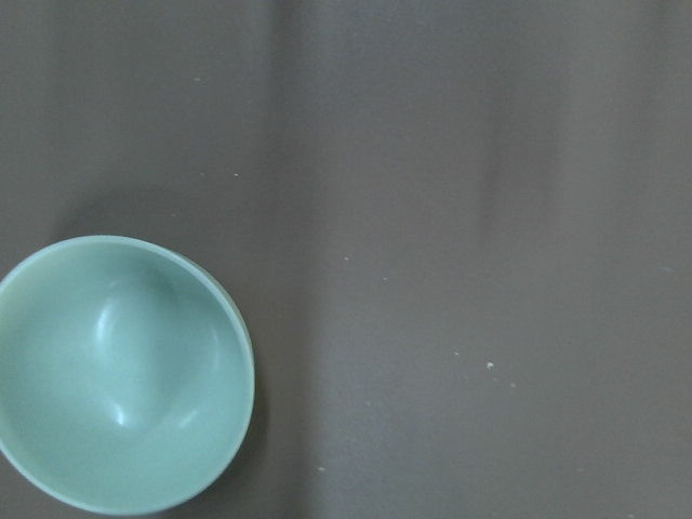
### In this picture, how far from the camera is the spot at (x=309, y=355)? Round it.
28 cm

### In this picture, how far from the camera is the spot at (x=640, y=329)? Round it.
27 cm

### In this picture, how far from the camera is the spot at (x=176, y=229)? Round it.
28 cm

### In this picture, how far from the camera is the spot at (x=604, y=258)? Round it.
27 cm

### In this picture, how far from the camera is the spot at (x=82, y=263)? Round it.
25 cm

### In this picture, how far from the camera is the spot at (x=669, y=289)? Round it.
27 cm

